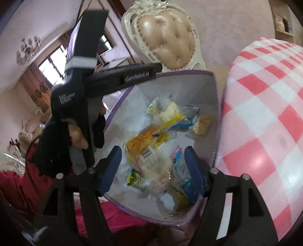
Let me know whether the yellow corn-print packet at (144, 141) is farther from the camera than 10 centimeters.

yes

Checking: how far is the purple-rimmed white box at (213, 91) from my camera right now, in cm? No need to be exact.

approximately 26 centimeters

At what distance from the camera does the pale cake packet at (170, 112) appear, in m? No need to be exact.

approximately 0.27 meters

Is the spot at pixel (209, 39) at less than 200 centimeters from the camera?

yes

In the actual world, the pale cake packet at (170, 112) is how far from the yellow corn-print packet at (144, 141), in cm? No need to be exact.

approximately 10 centimeters

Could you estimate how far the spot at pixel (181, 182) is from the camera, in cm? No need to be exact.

approximately 17 centimeters

